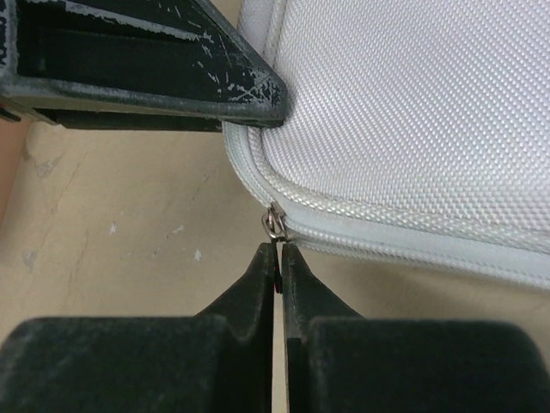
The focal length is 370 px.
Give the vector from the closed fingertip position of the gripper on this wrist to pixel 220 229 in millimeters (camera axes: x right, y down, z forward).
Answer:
(-35, -4, 75)

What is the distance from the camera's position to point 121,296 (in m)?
0.25

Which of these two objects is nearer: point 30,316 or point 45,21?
point 45,21

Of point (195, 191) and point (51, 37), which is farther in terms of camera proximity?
point (195, 191)

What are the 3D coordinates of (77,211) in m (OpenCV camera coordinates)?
(-0.142, 0.003, 0.272)

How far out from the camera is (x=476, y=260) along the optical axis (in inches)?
3.61

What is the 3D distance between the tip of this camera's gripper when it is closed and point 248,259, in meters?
0.07

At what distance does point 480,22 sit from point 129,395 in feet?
0.40

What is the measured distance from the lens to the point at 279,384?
0.264ft

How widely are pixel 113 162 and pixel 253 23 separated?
170 millimetres

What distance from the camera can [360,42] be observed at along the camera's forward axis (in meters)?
0.12

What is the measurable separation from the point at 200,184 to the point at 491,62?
0.17m

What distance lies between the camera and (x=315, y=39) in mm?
126

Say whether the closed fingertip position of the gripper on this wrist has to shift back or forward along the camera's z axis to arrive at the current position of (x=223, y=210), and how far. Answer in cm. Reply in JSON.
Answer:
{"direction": "forward", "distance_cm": 7.6}

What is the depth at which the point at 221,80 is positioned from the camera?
119mm

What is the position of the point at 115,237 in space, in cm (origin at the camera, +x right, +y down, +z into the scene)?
(-10.8, 2.1, 25.5)

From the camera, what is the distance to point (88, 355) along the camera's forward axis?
0.106 feet

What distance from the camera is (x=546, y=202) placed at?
0.280ft

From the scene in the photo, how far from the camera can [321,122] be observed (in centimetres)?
11.8

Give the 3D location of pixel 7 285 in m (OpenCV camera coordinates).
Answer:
(-0.209, 0.061, 0.292)

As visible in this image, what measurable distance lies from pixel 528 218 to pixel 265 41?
10.0 cm

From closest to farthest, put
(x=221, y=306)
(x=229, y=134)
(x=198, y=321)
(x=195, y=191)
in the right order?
(x=198, y=321) < (x=221, y=306) < (x=229, y=134) < (x=195, y=191)

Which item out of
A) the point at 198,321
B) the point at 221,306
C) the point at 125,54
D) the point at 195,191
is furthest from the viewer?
the point at 195,191

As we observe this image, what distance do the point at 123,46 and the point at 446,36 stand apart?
0.306 feet

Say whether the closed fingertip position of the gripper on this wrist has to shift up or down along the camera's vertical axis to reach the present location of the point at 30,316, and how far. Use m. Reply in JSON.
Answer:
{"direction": "down", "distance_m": 0.064}

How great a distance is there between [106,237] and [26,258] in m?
0.08

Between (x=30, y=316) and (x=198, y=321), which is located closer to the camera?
(x=198, y=321)
